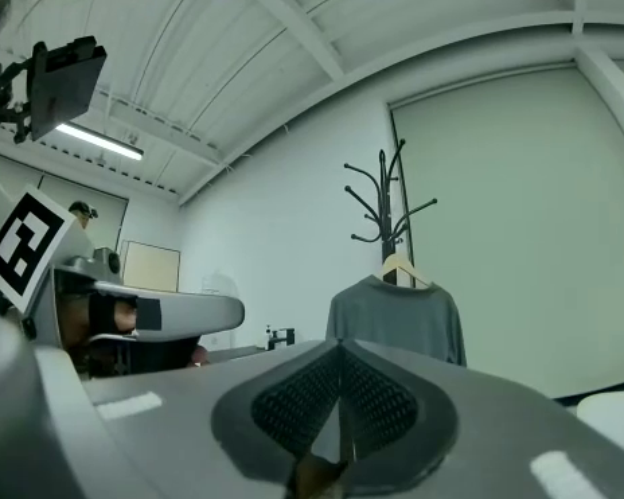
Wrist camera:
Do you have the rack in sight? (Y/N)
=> Y
